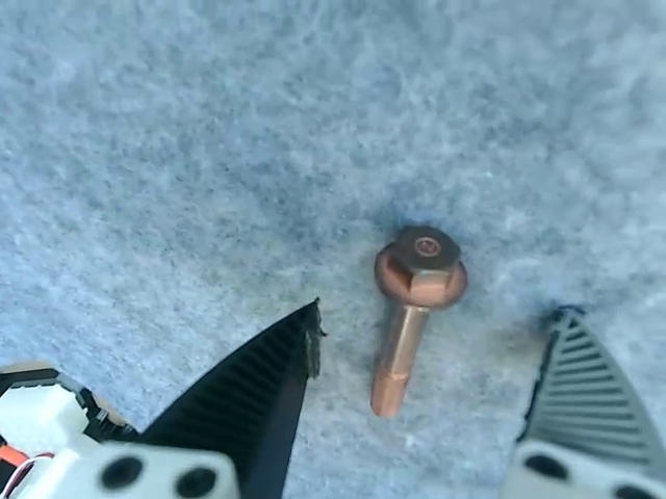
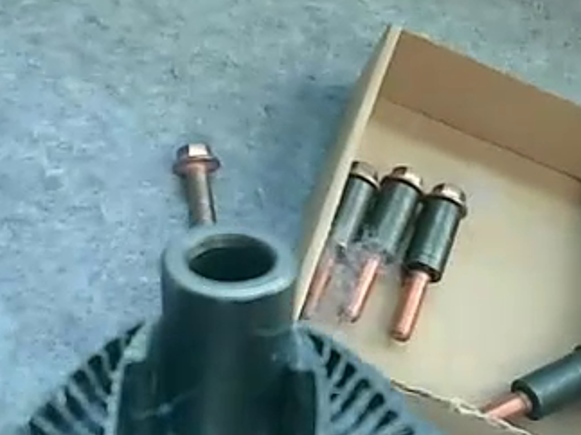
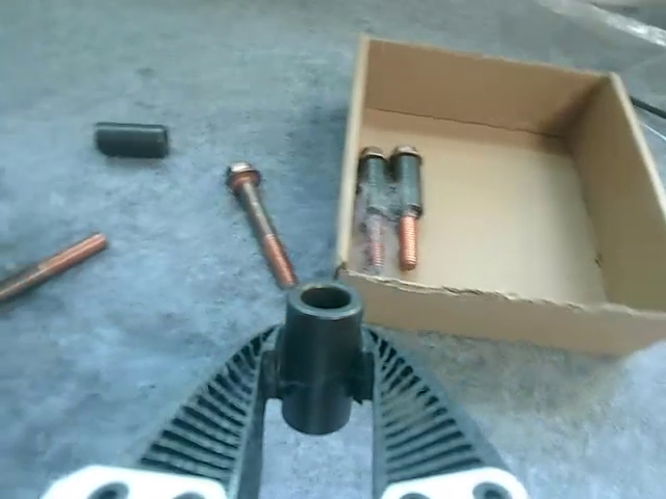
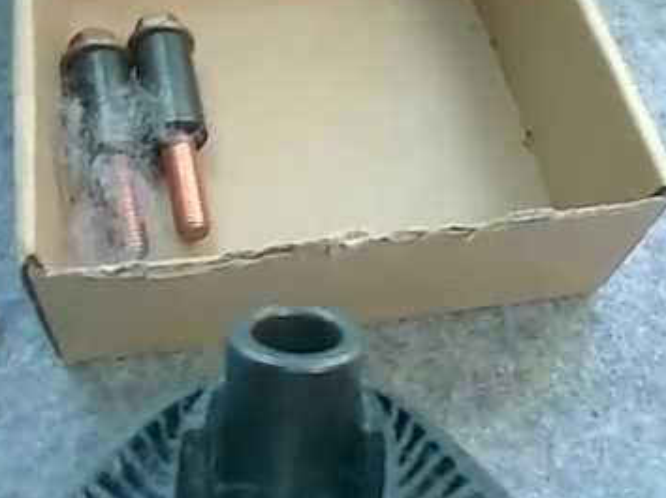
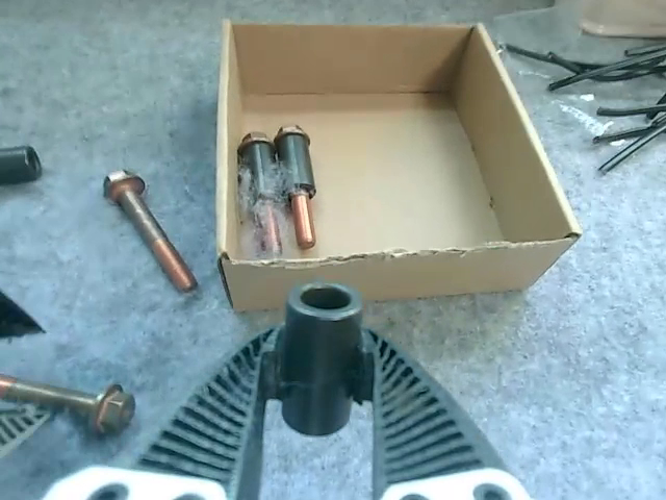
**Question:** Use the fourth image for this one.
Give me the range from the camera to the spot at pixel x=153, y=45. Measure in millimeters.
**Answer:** Roughly 251 millimetres from the viewpoint.

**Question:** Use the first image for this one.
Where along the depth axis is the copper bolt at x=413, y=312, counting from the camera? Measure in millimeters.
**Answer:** It's about 110 millimetres away.

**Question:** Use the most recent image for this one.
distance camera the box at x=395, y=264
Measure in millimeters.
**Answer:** The camera is 198 millimetres from the box at x=395, y=264.

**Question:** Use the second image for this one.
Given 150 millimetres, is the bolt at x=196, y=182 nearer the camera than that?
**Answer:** Nope.

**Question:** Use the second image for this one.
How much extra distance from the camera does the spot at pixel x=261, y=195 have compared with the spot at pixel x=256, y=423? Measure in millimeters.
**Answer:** 243 millimetres, approximately.

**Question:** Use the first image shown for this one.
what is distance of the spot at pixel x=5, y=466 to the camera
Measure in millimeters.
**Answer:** That's 249 millimetres.

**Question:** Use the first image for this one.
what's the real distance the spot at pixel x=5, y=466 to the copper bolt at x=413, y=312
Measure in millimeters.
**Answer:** It comes to 260 millimetres.

